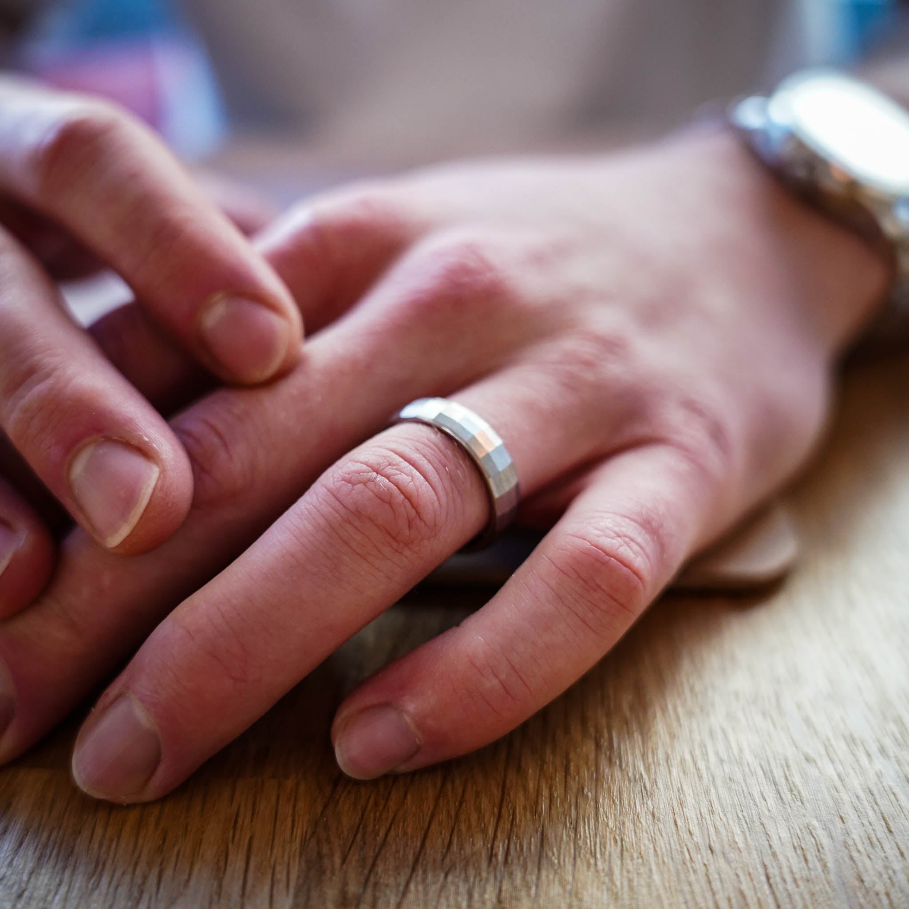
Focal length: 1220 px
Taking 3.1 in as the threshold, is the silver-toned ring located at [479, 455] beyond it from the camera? Yes.
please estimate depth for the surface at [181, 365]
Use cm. Roughly 18.7 cm.
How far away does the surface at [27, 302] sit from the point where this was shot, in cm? Roughly 17.1 cm.
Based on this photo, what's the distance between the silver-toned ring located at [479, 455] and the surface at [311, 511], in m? Roughly 0.025 m.
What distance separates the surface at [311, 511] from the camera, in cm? Roughly 16.2 cm.
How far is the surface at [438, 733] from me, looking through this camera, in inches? Roughly 6.0 in.
